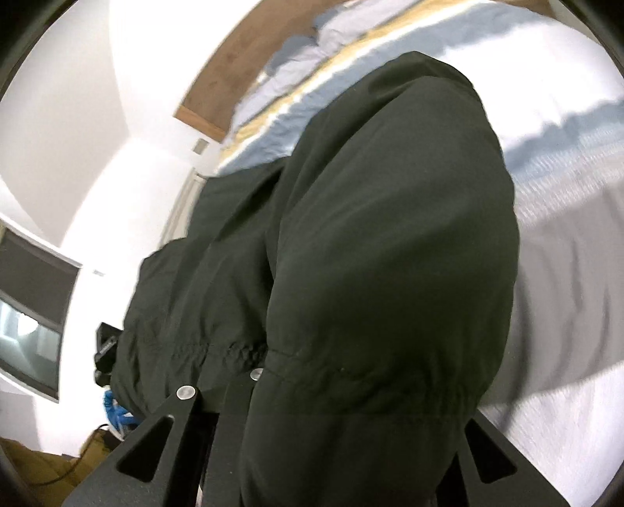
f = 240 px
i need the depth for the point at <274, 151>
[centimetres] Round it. 58 cm.
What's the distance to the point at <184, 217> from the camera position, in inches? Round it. 65 in.
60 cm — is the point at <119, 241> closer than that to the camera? No.
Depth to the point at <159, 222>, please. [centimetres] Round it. 147 cm.
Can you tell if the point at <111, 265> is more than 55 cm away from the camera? Yes.
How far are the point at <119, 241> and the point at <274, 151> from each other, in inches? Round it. 54 in.
